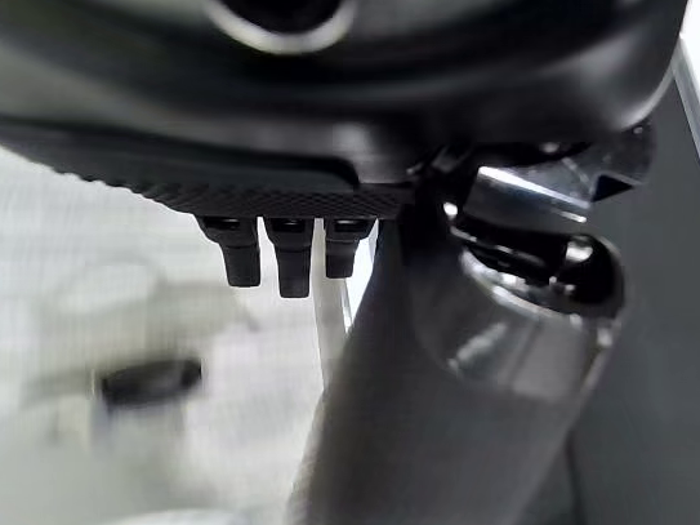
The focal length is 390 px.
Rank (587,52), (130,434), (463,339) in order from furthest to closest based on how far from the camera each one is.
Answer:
(130,434) → (463,339) → (587,52)

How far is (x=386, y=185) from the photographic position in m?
0.069

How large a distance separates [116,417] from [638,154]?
626 mm

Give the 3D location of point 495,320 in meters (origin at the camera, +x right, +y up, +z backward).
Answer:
(0.025, -0.010, -0.066)

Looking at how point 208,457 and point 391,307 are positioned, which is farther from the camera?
point 208,457

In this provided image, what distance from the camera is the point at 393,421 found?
8.2cm

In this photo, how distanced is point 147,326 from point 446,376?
58.3cm

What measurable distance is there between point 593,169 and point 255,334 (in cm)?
61.0

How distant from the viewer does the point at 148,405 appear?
544 millimetres

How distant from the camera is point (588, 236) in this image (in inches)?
2.82

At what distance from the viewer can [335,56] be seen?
0.047m

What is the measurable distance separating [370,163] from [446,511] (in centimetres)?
7.0

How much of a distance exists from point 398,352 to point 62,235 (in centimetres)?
61.8

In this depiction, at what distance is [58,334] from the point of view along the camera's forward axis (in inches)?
20.40

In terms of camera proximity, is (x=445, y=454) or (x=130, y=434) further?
(x=130, y=434)

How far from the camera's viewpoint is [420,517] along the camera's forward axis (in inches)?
3.23

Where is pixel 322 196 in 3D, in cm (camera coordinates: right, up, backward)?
(-0.5, 1.2, -7.3)

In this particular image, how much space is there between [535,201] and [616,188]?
17 millimetres

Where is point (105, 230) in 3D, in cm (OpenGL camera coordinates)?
(-35.1, 4.6, -56.3)

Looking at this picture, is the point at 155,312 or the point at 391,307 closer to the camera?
the point at 391,307

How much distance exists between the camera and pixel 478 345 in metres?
0.068

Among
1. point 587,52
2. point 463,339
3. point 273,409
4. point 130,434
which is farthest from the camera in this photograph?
point 273,409

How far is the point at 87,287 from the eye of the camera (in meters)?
0.542
